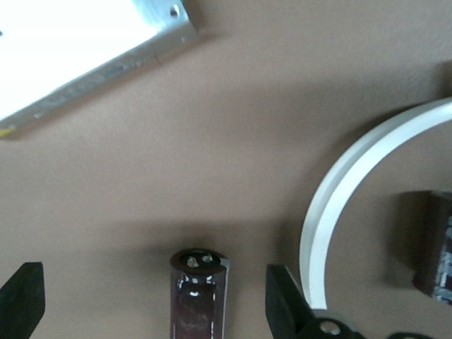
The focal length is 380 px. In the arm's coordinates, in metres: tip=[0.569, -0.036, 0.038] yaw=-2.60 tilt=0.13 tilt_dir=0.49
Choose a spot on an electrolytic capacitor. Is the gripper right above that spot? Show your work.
Electrolytic capacitor: at (198, 269)
Where the gripper would land: (170, 247)
Error right in the picture: about 0.017 m
Error up in the picture: about -0.002 m
Picture right, in the arm's axes = (cos(yaw), sin(yaw)) = (cos(-2.60), sin(-2.60)) = (-0.857, -0.516)
Picture up, in the arm's axes = (-sin(yaw), cos(yaw)) = (0.516, -0.857)
Move = error right * picture right + error up * picture up = 0.017 * (-0.857, -0.516) + (-0.002) * (0.516, -0.857) = (-0.016, -0.007) m
Target = tip + move = (0.569, -0.036) + (-0.016, -0.007) = (0.553, -0.043) m
Distance to move = sqrt((-0.016)^2 + (-0.007)^2) = 0.017 m
Lined up (within 0.02 m)? 0.017 < 0.02, so yes
